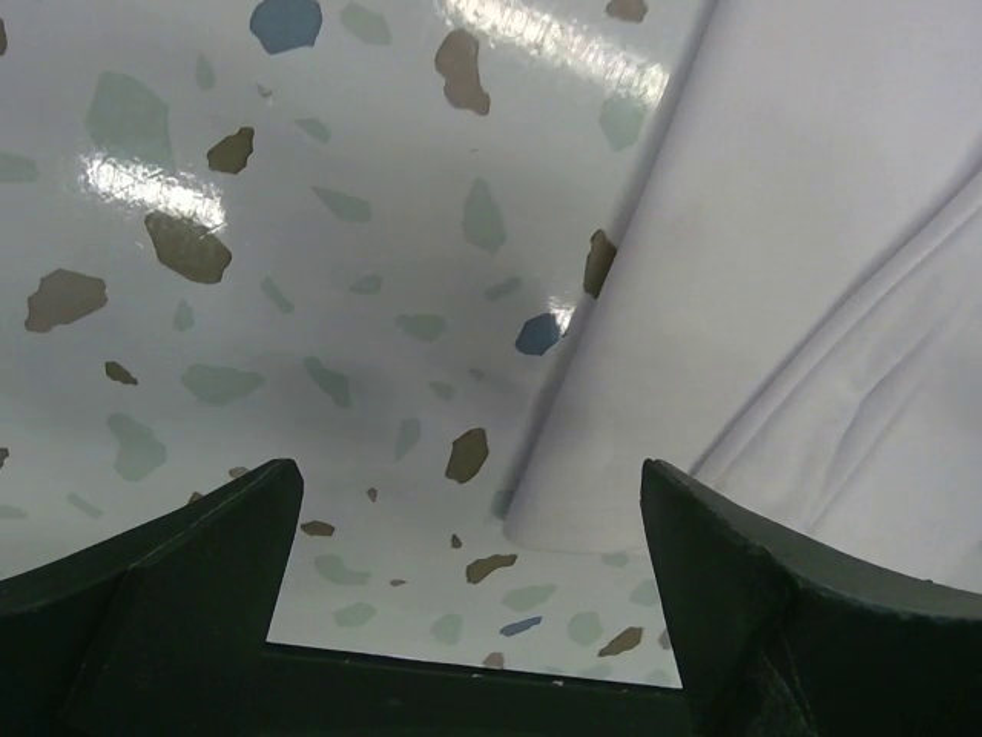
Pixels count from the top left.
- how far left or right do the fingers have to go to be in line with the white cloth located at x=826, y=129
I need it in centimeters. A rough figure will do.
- right: 10 centimetres
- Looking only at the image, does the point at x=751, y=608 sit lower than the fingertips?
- yes
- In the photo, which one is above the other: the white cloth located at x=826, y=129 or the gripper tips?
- the white cloth located at x=826, y=129
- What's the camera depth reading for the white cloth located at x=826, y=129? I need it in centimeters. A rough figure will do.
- roughly 17 centimetres
